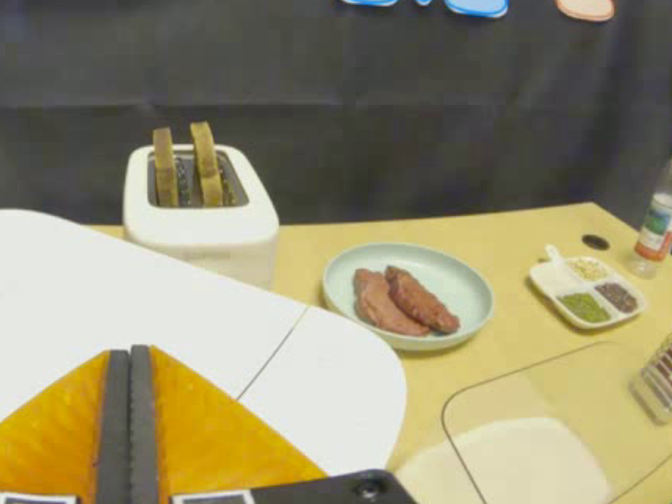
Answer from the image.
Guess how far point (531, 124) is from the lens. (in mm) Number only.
908
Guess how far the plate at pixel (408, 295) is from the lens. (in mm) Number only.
575
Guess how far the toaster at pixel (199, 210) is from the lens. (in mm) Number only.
392
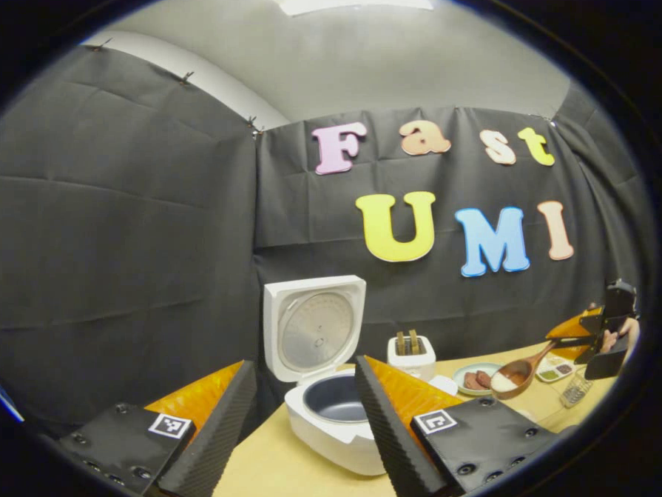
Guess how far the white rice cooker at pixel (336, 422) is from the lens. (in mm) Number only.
324
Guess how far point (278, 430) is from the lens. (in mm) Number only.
412
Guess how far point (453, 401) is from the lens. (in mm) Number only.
79
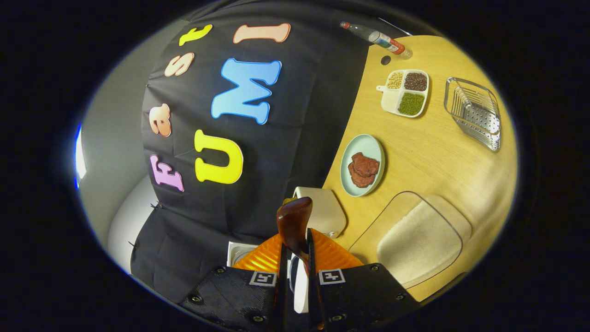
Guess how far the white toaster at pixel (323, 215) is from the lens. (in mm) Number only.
439
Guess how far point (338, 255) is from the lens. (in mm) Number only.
90
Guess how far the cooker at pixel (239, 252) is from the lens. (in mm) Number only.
417
